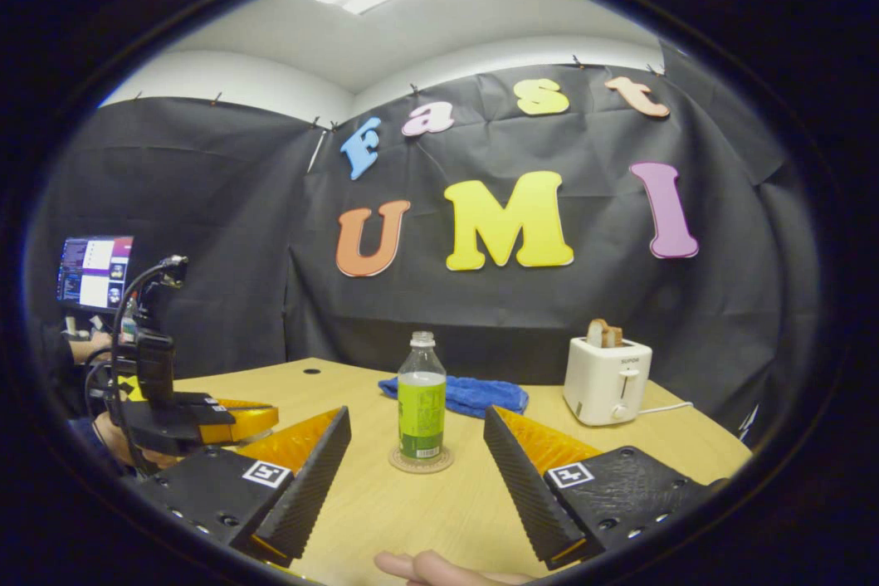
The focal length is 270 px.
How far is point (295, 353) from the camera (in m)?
1.142
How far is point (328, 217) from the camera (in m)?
1.152
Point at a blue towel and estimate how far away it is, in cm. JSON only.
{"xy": [472, 393], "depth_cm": 52.7}
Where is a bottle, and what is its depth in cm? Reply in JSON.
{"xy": [421, 375], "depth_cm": 29.5}
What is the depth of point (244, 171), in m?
1.093
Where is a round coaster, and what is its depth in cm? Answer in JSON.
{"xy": [417, 468], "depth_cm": 28.1}
